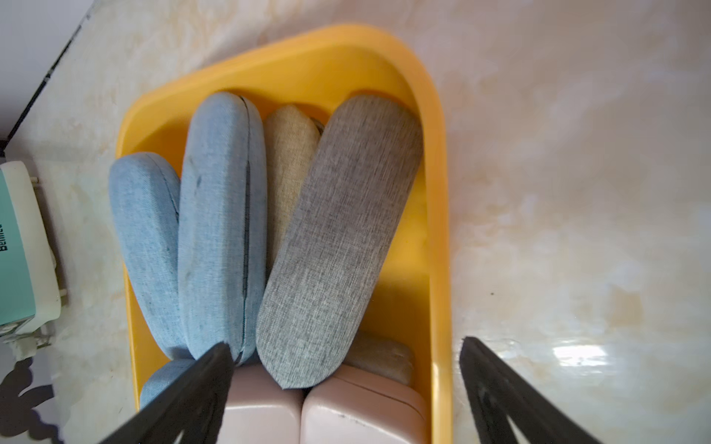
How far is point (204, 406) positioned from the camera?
7.6 centimetres

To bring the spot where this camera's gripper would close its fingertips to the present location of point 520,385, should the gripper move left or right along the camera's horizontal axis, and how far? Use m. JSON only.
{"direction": "right", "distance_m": 0.043}

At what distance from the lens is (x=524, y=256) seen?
147 millimetres

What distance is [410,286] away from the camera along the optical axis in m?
0.17

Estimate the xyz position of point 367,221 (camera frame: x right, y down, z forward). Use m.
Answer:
(0.010, 0.002, 0.120)

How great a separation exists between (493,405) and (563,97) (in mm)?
146

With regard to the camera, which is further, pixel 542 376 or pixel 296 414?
pixel 542 376

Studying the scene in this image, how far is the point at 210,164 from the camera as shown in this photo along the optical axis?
0.451 feet

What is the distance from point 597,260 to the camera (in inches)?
5.25

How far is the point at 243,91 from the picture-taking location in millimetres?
157

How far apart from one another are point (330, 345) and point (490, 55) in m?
0.17

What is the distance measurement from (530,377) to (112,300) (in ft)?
1.70

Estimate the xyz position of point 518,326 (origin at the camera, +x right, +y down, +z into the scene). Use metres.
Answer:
(0.104, 0.063, 0.150)

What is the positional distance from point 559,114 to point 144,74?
411mm

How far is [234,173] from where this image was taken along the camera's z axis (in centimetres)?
13.7

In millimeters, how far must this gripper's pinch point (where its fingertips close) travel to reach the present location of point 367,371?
54

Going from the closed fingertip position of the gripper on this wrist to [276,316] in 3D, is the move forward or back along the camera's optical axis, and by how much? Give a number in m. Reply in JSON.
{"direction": "forward", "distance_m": 0.033}

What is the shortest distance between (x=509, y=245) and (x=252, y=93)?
0.594ft

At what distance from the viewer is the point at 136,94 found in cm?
31.0

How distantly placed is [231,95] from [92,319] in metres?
0.50

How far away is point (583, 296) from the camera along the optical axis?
0.14m

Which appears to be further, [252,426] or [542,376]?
[542,376]

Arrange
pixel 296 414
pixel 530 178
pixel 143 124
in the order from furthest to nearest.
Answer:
pixel 143 124 → pixel 530 178 → pixel 296 414

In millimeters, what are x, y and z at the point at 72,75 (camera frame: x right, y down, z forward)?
(-429, -204, 387)

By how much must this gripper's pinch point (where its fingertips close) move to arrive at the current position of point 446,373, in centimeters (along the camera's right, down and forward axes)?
(3.9, 0.8, 0.4)

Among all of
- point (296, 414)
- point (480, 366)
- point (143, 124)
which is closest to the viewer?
point (480, 366)

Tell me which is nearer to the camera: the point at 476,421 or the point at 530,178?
the point at 476,421
